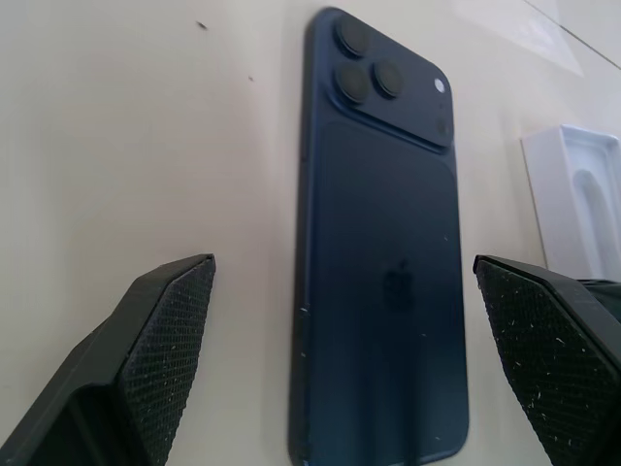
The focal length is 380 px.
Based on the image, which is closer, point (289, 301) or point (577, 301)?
point (577, 301)

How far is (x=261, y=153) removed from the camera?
0.119 m

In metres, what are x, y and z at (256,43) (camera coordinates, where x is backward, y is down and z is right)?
(-0.124, -0.063, -0.018)

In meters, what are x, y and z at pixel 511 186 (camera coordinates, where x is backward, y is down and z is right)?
(-0.209, -0.026, 0.110)

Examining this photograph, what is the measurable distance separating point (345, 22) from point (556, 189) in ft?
0.495

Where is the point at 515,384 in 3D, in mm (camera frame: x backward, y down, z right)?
(-82, 33, 44)

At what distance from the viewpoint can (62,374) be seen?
0.188 feet

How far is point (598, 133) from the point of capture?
23.1cm

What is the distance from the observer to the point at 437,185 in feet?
0.497

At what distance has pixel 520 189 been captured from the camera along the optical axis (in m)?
0.213

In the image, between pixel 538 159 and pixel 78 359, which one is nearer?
pixel 78 359

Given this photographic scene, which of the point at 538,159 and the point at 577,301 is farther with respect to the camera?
the point at 538,159

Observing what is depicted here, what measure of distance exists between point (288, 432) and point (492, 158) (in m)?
0.169

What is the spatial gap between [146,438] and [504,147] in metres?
0.217

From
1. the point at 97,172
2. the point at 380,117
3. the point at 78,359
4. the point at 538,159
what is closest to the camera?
the point at 78,359

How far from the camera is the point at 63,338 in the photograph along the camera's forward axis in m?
0.084

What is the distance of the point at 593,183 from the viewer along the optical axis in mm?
232

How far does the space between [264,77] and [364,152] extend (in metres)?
0.041

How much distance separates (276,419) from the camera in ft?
0.340

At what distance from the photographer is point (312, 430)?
100 mm

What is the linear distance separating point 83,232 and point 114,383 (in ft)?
0.157

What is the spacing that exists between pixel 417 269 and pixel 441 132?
6.2 cm

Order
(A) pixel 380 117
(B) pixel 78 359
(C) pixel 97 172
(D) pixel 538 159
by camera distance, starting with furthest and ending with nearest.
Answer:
(D) pixel 538 159 → (A) pixel 380 117 → (C) pixel 97 172 → (B) pixel 78 359
